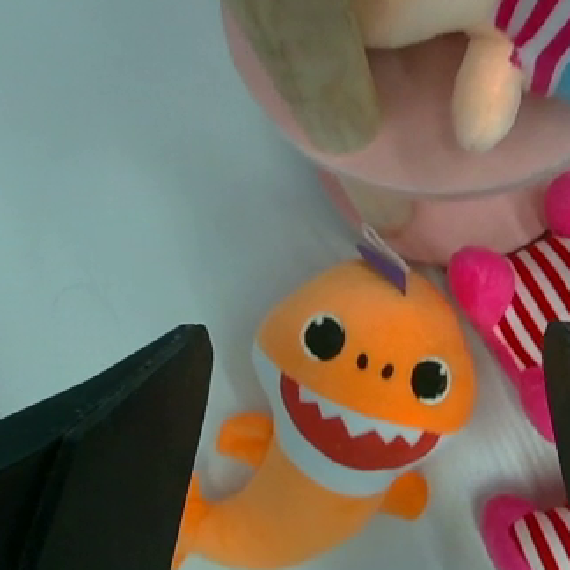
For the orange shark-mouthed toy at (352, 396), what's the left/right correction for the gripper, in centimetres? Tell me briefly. Roughly 1.0 cm left.
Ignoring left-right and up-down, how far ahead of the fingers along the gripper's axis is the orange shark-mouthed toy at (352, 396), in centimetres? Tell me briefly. Roughly 8.1 cm ahead of the tips.
